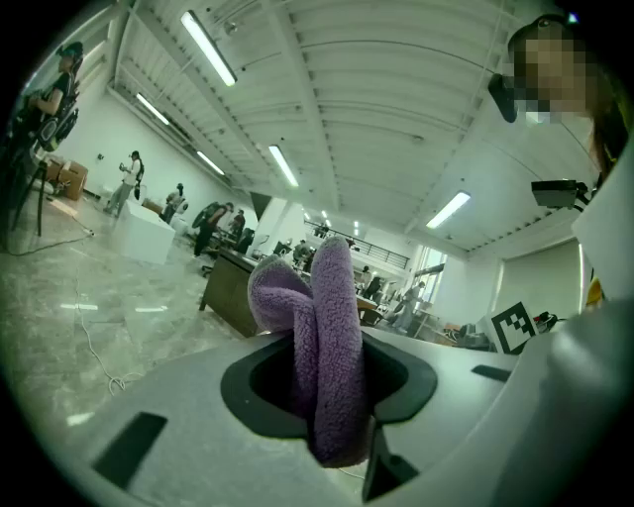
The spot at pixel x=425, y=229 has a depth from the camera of 132 inches.
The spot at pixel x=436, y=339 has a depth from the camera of 114 inches.
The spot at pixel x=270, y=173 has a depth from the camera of 153 inches.
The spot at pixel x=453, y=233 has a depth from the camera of 113 inches.
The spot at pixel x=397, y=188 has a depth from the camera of 103 inches.
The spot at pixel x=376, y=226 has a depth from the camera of 157 inches.
